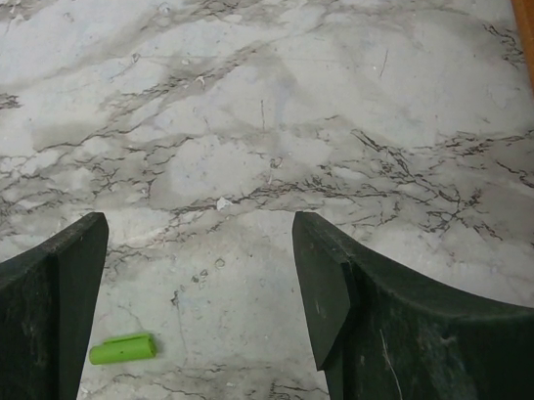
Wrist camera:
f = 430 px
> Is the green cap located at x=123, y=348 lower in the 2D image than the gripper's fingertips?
yes
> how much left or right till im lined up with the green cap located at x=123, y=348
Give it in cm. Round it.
5 centimetres left
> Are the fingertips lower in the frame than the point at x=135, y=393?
no
